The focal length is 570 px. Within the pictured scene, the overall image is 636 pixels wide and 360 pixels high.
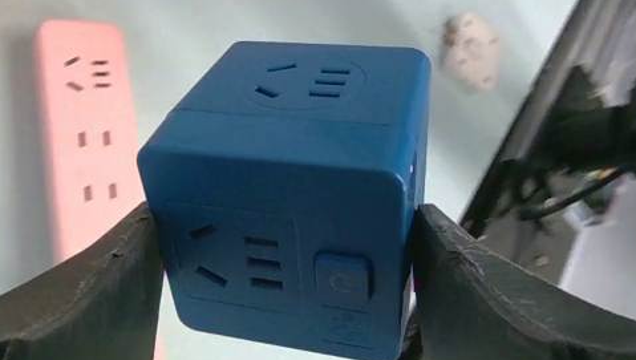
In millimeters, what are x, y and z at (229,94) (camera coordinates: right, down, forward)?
(-21, -20, 133)

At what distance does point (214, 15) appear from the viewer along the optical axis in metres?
0.377

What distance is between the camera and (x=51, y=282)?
0.306 feet

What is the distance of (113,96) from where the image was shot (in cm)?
30.2

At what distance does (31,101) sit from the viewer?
304 millimetres

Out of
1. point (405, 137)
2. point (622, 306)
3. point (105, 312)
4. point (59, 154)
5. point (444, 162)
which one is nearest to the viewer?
point (105, 312)

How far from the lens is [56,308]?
81 millimetres

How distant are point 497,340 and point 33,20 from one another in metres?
0.310

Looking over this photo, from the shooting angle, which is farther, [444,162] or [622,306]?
[622,306]

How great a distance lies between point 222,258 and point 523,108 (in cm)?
51.5

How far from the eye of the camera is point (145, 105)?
343 millimetres

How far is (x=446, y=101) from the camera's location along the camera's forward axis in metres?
0.512

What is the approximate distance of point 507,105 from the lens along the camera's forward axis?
566 millimetres

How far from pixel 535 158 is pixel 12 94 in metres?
0.461

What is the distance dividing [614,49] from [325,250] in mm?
706

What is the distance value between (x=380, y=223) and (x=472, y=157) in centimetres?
43.1

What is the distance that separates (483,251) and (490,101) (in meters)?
0.467

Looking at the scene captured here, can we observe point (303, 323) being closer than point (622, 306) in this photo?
Yes

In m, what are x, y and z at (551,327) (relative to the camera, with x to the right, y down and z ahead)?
(0.029, 0.018, 0.073)

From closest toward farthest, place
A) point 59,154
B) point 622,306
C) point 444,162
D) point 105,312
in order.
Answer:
point 105,312 → point 59,154 → point 444,162 → point 622,306

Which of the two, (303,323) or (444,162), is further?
(444,162)

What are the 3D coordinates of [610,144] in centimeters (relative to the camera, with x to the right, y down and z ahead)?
(27.2, -3.4, 53.8)

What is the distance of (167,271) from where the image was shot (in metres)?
0.137
